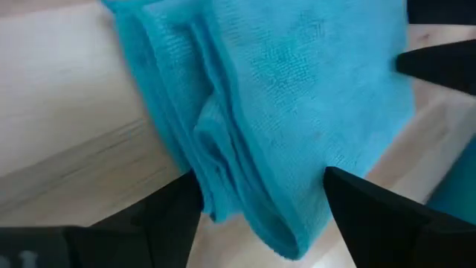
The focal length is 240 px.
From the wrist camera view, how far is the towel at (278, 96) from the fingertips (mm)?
38 mm
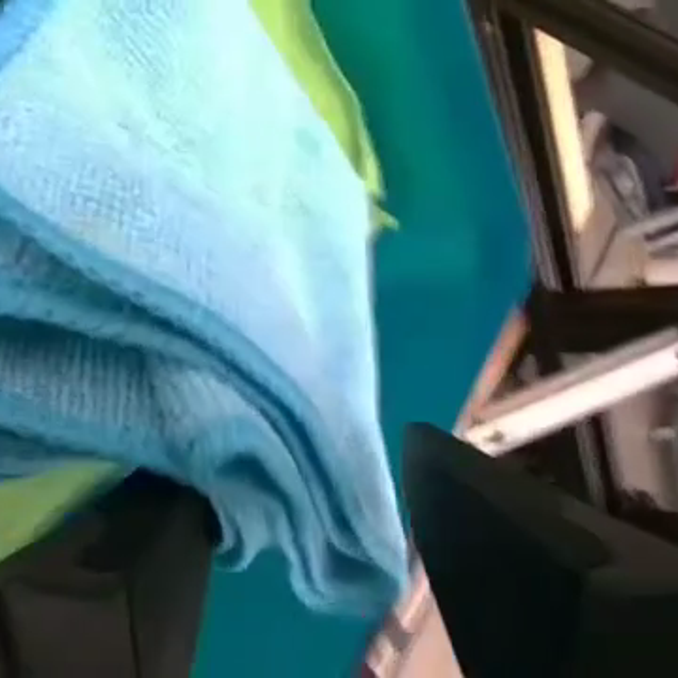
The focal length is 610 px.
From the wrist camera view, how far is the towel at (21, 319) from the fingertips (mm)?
53 mm
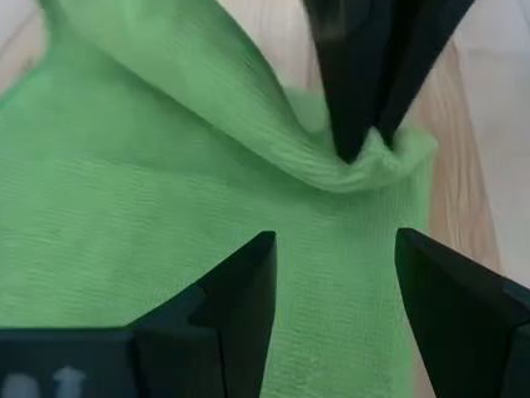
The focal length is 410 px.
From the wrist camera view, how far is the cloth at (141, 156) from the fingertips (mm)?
105 mm
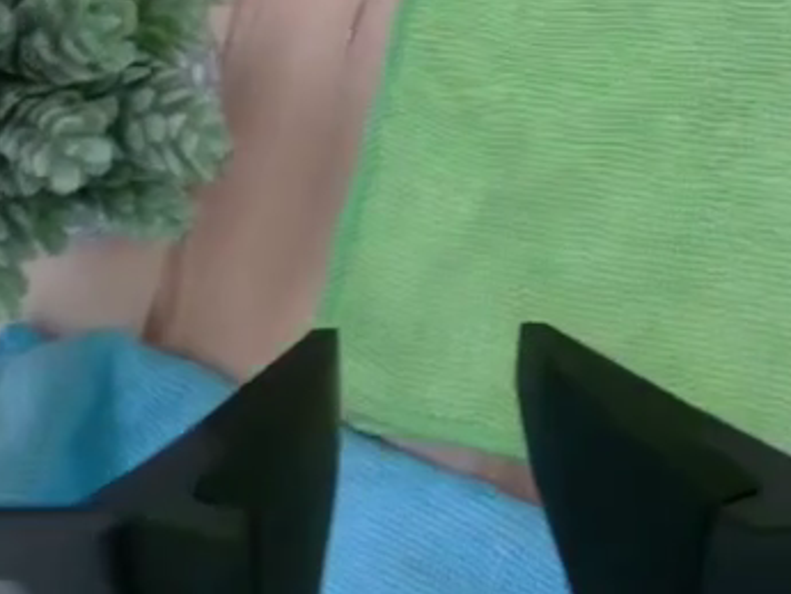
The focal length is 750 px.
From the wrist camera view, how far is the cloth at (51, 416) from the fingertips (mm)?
122 mm
